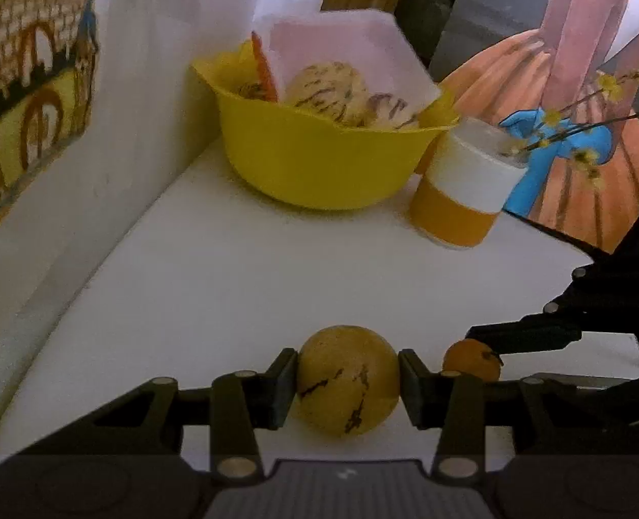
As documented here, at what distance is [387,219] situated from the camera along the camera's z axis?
12.75 inches

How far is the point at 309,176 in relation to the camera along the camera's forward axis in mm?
253

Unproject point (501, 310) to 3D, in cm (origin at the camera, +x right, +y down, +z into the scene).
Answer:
(14.1, 4.0, 26.8)

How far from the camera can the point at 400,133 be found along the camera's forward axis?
218 mm

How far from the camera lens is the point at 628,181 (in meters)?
0.585

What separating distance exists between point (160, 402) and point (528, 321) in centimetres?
16.1

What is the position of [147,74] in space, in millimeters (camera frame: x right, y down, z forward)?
(-102, -109, 186)

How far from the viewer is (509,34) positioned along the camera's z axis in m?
0.479

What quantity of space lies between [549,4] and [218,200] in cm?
60.8

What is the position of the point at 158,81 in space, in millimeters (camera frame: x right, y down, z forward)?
(-103, -112, 203)

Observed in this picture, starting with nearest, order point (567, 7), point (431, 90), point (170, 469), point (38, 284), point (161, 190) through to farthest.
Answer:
point (170, 469), point (38, 284), point (161, 190), point (431, 90), point (567, 7)

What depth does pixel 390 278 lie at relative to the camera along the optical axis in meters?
0.263

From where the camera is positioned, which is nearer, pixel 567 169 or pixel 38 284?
pixel 38 284

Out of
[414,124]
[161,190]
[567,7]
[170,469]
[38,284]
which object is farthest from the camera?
[567,7]

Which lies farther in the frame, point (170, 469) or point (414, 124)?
point (414, 124)

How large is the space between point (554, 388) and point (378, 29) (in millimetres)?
304

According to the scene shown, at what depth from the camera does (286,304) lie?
21.8 cm

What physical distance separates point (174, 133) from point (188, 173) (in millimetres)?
45

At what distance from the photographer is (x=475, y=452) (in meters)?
0.060

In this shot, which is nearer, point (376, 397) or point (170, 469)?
point (170, 469)

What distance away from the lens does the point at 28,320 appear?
132mm

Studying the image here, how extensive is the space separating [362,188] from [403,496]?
23.8cm

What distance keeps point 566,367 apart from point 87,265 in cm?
33.3
